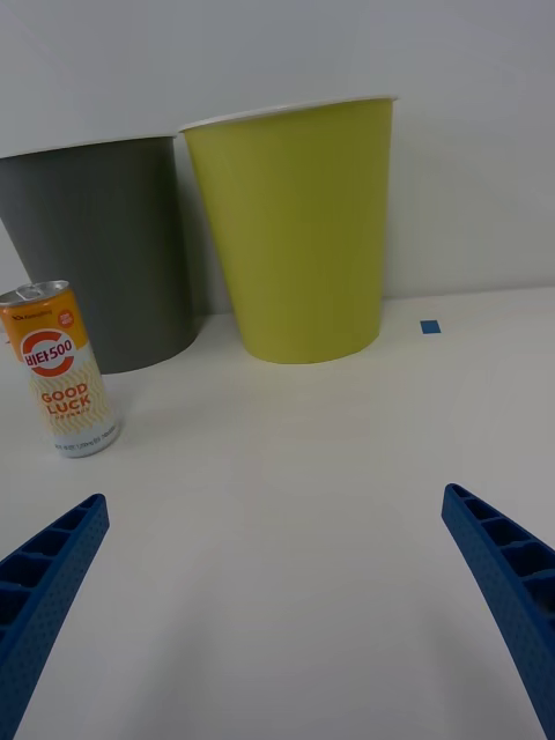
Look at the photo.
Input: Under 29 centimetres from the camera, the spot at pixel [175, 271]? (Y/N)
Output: N
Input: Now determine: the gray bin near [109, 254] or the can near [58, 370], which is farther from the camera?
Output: The more distant is the gray bin.
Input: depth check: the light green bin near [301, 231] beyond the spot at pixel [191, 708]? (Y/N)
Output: Y
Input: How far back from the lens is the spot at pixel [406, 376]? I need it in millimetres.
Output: 414 millimetres, roughly.
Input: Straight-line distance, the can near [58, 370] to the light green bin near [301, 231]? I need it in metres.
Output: roughly 0.228 metres
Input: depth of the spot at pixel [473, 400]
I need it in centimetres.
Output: That's 36.5 centimetres.
